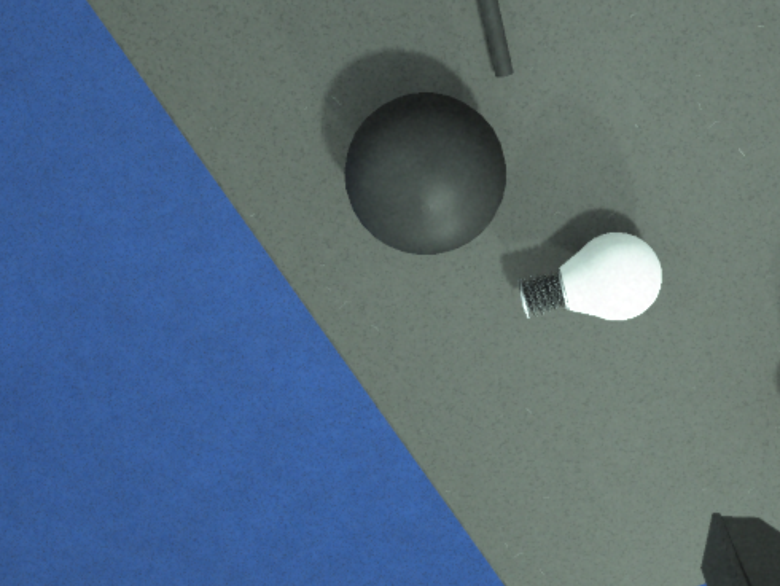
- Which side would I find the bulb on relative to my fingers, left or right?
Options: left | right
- right
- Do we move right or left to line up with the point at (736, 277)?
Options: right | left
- right
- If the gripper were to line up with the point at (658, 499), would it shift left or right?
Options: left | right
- right
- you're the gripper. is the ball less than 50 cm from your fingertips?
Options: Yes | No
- Yes
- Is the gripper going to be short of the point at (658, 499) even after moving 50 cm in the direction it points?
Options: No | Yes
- No
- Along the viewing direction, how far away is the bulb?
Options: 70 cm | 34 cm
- 34 cm
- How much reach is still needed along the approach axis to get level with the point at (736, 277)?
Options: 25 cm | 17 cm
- 25 cm
